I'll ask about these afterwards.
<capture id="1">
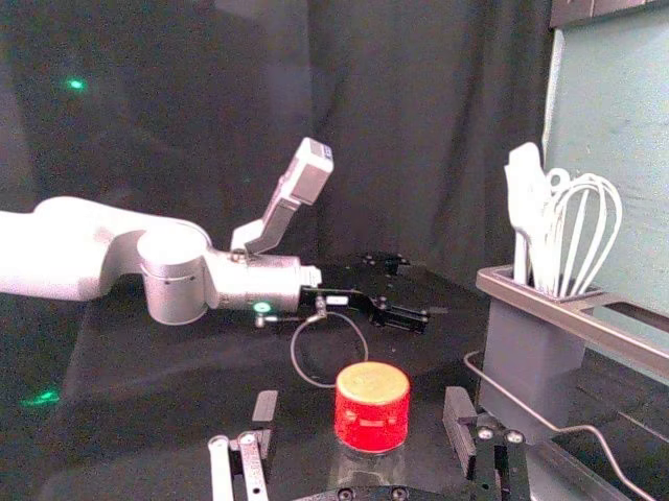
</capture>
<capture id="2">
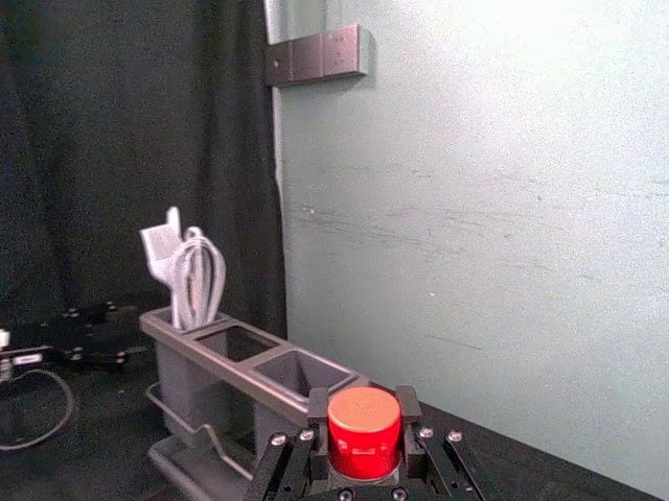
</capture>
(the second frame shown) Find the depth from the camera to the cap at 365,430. 13.3 centimetres
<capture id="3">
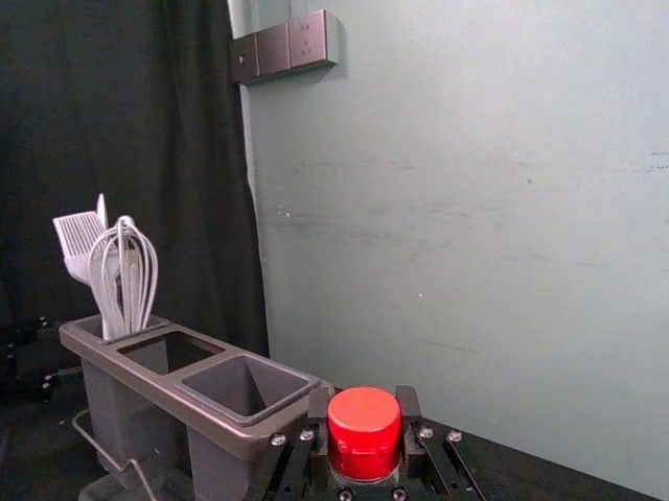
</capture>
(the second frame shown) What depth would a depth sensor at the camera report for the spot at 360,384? 28.0 centimetres
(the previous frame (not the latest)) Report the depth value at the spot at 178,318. 38.9 centimetres
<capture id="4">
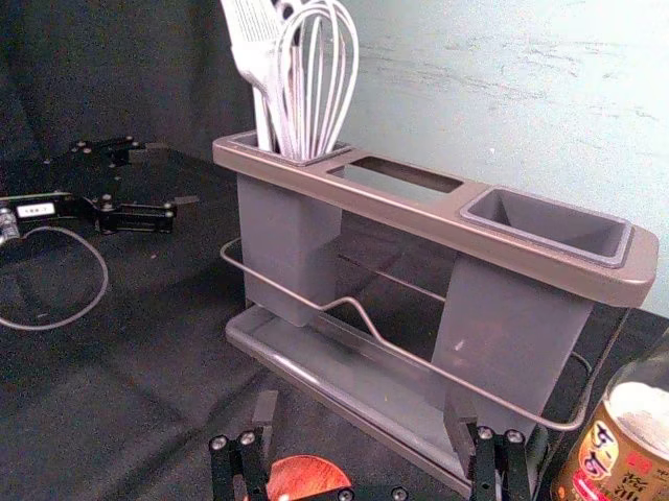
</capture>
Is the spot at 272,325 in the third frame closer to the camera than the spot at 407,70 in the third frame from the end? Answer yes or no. no
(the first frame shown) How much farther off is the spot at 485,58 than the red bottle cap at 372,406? 66.5 centimetres
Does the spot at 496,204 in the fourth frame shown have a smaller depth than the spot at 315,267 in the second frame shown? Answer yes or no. yes
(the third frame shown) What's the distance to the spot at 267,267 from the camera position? 98.5 centimetres
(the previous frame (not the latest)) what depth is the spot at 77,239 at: 29.9 centimetres
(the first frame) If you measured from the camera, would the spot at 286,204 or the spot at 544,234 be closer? the spot at 544,234
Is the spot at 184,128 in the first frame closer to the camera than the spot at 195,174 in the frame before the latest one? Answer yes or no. yes
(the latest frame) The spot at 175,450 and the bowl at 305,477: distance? 9.2 centimetres
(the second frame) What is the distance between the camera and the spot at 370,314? 93.0 centimetres
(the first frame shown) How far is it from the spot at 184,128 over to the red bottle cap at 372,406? 69.3 centimetres
